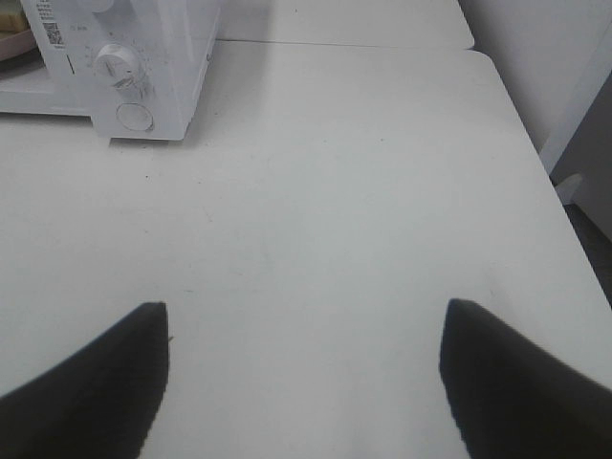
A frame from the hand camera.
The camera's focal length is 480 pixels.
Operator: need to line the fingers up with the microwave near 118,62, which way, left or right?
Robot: Left
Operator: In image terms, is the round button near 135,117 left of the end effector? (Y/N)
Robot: Y
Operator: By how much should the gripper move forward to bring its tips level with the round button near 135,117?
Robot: 40 centimeters
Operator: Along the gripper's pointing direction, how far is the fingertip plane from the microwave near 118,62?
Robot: 35 centimeters
